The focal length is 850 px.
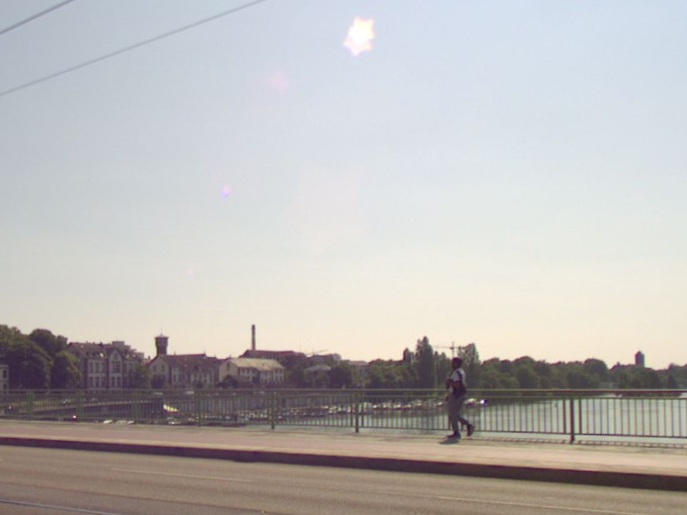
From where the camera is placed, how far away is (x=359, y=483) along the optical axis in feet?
43.3

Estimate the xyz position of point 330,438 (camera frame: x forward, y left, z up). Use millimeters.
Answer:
(19955, 298, -4091)

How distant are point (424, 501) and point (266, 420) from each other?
12.3 metres

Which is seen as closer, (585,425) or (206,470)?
(206,470)

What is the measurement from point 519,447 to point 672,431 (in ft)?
9.57

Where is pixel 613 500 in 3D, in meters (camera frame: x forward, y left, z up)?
(11.68, -3.35, -3.03)

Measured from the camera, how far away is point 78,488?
1145 centimetres

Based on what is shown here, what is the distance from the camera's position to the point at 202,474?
551 inches

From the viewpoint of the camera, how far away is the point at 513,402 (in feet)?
64.9

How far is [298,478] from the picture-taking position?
44.7 ft

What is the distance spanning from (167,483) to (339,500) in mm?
3045

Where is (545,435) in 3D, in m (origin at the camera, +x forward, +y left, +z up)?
(19.48, -4.22, -3.75)

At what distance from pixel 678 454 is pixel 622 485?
10.5ft

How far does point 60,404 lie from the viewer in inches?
1052

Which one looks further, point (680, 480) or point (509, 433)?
point (509, 433)

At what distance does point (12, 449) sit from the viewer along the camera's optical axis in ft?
63.6

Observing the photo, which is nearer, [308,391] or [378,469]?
[378,469]

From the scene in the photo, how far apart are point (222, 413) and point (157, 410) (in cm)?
228

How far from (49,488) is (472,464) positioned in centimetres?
702

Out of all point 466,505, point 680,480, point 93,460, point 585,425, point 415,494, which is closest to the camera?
point 466,505

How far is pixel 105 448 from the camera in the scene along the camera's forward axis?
1858cm

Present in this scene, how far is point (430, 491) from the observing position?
12192 mm

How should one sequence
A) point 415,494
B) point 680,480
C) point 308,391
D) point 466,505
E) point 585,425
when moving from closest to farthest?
point 466,505 < point 415,494 < point 680,480 < point 585,425 < point 308,391
